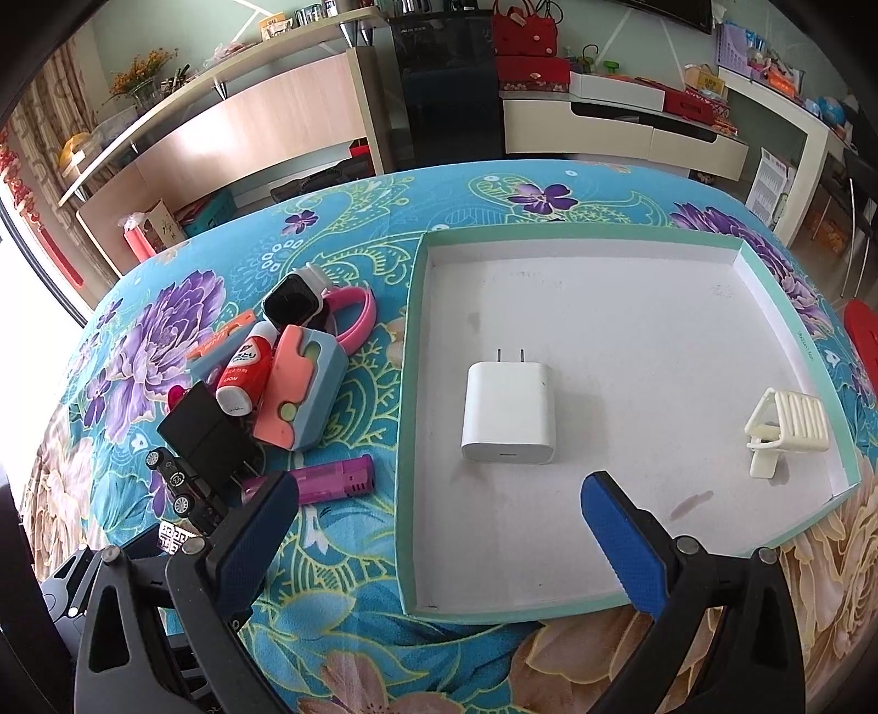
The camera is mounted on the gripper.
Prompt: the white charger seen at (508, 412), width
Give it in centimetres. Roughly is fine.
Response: 4 centimetres

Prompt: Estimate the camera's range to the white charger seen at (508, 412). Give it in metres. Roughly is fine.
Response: 0.14 metres

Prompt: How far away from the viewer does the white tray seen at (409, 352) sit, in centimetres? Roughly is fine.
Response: 17 centimetres

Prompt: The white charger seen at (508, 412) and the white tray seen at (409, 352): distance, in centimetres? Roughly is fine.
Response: 6 centimetres

